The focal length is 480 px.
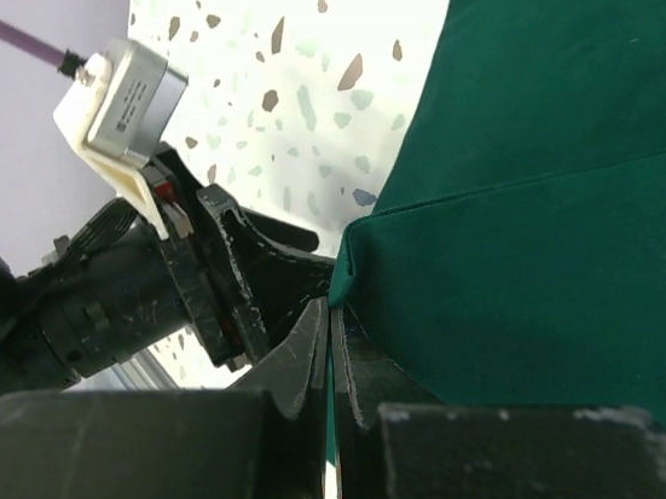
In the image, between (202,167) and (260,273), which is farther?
(202,167)

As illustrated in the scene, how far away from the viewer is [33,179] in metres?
0.528

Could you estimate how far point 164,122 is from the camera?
0.583ft

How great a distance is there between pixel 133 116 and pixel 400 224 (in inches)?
4.03

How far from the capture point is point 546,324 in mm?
163

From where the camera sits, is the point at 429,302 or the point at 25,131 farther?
the point at 25,131

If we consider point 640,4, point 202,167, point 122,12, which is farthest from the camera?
point 122,12

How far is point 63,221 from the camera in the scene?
58.1cm

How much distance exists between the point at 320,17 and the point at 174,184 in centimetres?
16.6

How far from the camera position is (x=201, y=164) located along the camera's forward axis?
17.02 inches

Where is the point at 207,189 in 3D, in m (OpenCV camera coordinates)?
(-0.052, -0.025, 0.197)

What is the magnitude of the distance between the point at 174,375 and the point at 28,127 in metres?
0.312

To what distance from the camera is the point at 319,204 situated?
1.127ft

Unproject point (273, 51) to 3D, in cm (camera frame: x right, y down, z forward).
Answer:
(-4.3, -14.3, 34.3)

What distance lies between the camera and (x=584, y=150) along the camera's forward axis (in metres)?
0.201

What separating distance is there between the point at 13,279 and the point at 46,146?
40.0 cm

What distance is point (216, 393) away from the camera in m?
0.034

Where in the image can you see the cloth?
[544,197]
